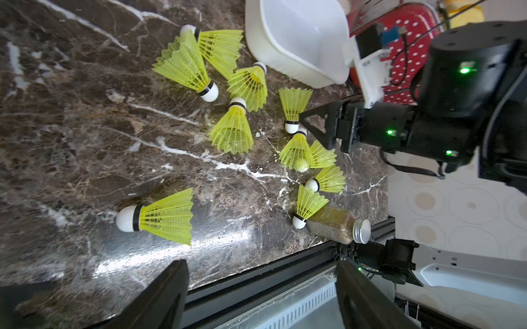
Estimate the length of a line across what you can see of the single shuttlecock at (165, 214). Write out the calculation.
Physical size: about 7.8 cm
Opposite edges: (118, 212), (192, 216)
Size in pixels = sqrt((192 - 118)^2 + (216 - 212)^2) = 74 px
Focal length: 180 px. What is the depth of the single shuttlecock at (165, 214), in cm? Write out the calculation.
Depth = focal length * physical size / size in pixels = 180 * 7.8 / 74 = 19.0 cm
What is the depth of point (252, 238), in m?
0.319
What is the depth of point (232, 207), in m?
0.297
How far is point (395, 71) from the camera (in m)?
0.461
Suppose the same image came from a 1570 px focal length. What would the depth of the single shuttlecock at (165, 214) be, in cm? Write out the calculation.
Depth = focal length * physical size / size in pixels = 1570 * 7.8 / 74 = 165.5 cm
